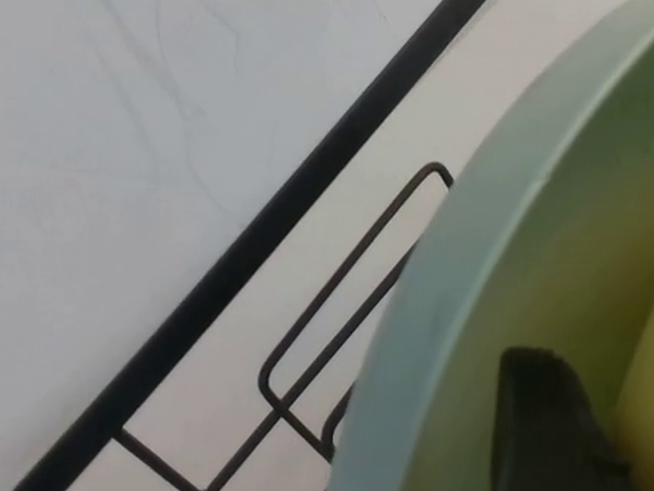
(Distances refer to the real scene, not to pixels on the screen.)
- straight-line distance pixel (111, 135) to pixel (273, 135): 7.4 centimeters.
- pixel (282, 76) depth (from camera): 39.5 centimeters.
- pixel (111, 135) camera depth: 36.3 centimeters.
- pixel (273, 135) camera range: 40.3 centimeters.
